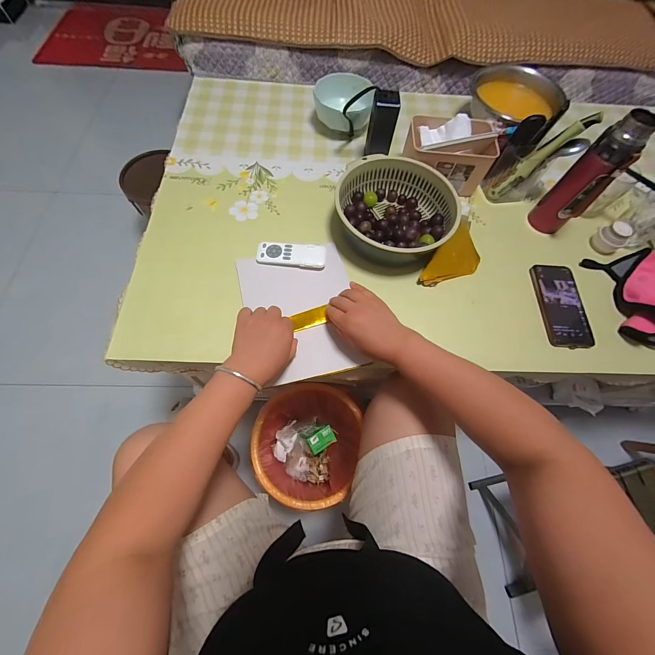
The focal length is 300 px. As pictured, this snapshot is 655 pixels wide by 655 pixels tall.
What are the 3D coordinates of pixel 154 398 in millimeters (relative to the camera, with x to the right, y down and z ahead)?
(-680, 279, 1188)

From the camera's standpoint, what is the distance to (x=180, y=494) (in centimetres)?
30.6

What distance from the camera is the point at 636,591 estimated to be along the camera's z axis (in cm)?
19.9

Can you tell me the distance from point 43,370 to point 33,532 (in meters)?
0.51

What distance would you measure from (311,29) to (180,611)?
155.5 cm

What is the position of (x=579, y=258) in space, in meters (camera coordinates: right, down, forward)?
(0.512, -0.141, 0.612)

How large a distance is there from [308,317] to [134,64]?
7.396ft

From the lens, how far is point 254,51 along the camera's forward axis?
3.512 ft

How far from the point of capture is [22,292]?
1.09m

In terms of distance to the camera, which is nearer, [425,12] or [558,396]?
[558,396]

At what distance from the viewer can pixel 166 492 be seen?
299mm

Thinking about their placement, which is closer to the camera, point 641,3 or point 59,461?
point 59,461

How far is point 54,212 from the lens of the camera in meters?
1.22

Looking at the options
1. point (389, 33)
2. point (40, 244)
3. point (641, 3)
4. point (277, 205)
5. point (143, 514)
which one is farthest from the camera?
point (641, 3)

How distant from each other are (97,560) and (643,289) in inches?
33.91

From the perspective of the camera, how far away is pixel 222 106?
748mm

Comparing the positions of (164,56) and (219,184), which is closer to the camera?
(219,184)

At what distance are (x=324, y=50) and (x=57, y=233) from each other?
4.055 feet

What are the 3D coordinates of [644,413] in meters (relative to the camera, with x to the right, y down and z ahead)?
(1.127, 0.305, 1.071)

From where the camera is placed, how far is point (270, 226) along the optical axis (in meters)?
0.61

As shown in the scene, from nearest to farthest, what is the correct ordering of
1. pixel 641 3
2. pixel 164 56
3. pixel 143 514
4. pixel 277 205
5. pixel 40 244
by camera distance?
pixel 143 514 < pixel 277 205 < pixel 40 244 < pixel 641 3 < pixel 164 56

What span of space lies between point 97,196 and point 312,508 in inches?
59.24

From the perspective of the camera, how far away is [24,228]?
3.960ft
